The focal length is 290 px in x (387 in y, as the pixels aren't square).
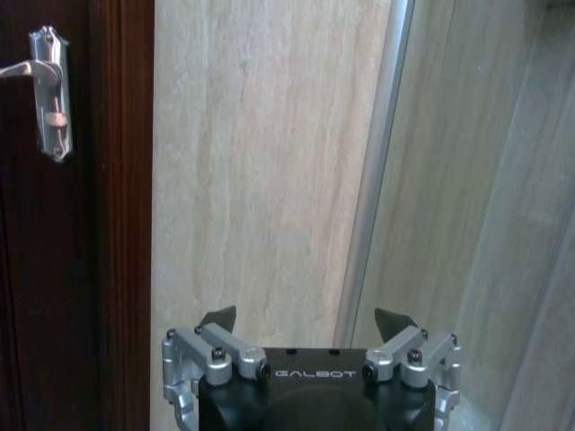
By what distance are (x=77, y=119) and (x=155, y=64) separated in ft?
0.53

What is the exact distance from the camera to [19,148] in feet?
1.50

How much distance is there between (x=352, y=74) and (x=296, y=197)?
0.796 ft

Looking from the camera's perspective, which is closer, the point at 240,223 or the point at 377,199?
the point at 240,223

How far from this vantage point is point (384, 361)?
0.431 feet

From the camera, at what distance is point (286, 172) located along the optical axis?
0.62 meters

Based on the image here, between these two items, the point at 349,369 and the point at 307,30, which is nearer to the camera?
the point at 349,369

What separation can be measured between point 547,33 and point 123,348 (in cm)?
81.9

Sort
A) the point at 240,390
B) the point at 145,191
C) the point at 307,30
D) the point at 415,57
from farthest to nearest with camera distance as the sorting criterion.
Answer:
the point at 415,57 → the point at 307,30 → the point at 145,191 → the point at 240,390

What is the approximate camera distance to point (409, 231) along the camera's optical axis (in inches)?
26.62

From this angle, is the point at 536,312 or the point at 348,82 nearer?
the point at 536,312

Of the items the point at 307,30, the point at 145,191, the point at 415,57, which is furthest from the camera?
the point at 415,57

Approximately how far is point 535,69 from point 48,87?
2.589ft

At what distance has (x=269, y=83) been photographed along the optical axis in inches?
21.77

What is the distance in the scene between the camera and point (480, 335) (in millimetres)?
569

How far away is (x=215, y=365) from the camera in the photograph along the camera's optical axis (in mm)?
132

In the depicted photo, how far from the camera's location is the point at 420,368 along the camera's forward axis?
12.7cm

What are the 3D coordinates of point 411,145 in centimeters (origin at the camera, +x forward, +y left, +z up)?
(66.9, -27.1, 12.4)

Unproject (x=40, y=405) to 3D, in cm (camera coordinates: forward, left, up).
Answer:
(55.5, 47.6, -26.6)

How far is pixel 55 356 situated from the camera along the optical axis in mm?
546

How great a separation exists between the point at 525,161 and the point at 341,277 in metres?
0.43

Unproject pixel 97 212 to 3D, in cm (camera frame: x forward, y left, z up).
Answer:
(47.9, 31.9, 0.8)

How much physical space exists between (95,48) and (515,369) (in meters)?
0.80
